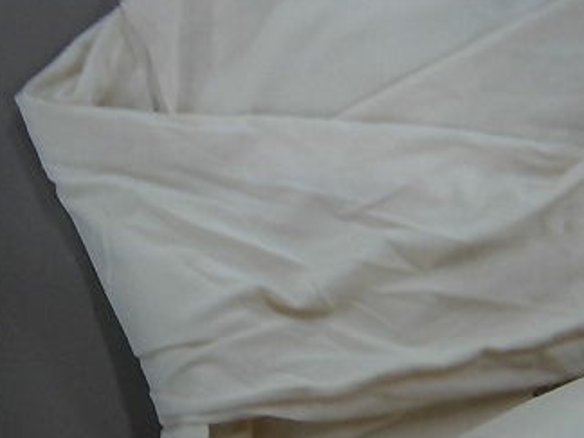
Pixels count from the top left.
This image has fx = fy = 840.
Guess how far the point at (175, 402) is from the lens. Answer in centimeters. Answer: about 30 centimeters
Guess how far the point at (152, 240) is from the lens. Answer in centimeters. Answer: about 32 centimeters
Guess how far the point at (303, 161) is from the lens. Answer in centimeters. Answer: about 34 centimeters
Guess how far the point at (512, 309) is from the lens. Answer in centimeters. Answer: about 34 centimeters
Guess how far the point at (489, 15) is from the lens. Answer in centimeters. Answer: about 36 centimeters
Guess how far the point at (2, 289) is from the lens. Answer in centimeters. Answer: about 33 centimeters
